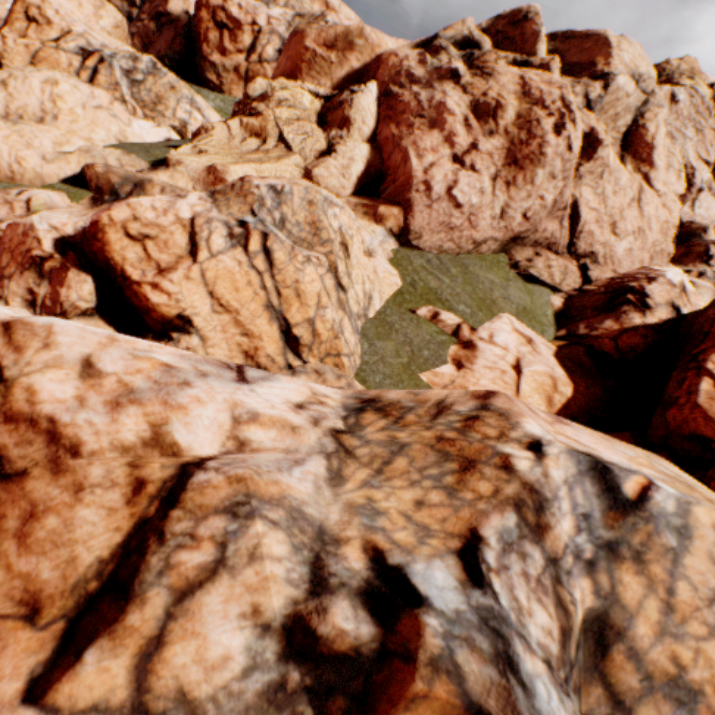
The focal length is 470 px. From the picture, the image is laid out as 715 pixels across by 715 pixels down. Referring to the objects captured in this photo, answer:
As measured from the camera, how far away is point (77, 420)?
4.03 m

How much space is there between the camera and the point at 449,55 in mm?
17597

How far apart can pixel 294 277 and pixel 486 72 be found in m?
12.1

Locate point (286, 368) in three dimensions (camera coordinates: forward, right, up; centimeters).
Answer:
(1005, -157, -25)

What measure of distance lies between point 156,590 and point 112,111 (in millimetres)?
17128

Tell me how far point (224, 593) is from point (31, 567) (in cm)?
168

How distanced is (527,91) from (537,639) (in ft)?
55.4

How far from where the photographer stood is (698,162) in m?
23.7

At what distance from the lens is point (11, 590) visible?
11.3 feet

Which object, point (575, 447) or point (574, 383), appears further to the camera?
point (574, 383)

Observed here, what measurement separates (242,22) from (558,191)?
6713 cm

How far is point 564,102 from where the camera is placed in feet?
51.3

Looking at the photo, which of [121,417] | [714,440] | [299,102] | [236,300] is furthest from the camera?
[299,102]

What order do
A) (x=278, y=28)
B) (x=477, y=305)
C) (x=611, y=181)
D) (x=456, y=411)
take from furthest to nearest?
1. (x=278, y=28)
2. (x=611, y=181)
3. (x=477, y=305)
4. (x=456, y=411)

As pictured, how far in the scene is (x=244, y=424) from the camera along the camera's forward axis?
14.8 ft

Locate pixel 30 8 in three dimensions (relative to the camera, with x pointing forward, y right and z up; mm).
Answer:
(28183, -20248, 21502)

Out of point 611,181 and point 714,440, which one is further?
point 611,181

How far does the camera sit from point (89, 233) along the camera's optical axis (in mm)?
8754

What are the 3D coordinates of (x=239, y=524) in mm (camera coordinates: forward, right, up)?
(3546, -933, -1307)

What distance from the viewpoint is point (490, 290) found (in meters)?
14.1

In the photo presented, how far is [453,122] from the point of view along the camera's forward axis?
1522 centimetres

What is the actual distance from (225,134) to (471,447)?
46.2ft

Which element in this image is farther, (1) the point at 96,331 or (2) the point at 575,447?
(2) the point at 575,447
